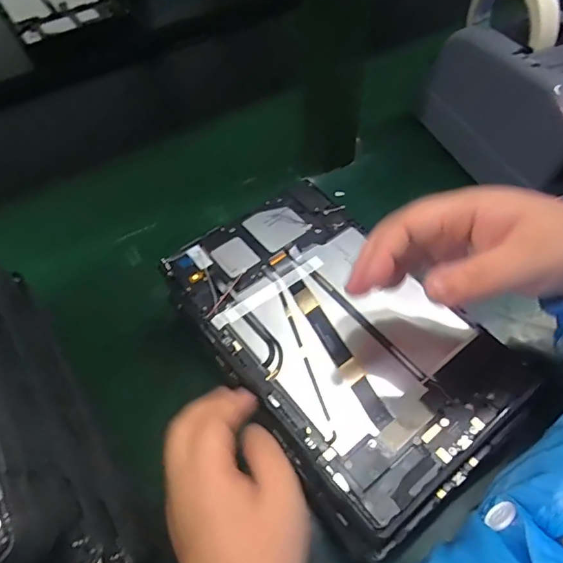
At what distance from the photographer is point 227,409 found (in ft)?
0.896

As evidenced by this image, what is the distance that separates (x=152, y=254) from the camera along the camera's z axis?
18.39 inches

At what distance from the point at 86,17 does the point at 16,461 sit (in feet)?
2.345

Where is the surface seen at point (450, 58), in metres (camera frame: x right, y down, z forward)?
(0.173, -0.229, 0.484)

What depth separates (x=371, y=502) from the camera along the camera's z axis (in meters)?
0.263

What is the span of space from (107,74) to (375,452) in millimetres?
683

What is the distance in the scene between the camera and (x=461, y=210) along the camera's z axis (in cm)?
23.3

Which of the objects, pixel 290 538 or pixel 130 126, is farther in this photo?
pixel 130 126

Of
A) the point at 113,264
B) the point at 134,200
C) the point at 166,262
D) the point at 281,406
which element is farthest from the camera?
the point at 134,200

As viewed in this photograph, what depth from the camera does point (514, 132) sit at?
43.2 centimetres

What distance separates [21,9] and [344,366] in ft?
2.454

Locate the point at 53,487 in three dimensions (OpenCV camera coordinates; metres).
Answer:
(-0.098, 0.089, 0.207)

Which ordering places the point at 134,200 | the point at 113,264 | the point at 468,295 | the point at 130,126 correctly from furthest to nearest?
the point at 130,126 → the point at 134,200 → the point at 113,264 → the point at 468,295

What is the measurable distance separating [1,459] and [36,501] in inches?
0.82

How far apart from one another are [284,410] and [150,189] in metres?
0.360

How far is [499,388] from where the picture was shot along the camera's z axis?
42.6 cm

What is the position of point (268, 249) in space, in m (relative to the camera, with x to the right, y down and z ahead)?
(-0.010, -0.025, 0.374)

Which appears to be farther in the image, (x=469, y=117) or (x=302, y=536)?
(x=469, y=117)

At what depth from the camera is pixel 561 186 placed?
1.420ft

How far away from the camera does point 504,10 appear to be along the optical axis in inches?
18.15

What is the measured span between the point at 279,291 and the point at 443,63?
12.91 inches

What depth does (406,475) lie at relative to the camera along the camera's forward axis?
0.270 m
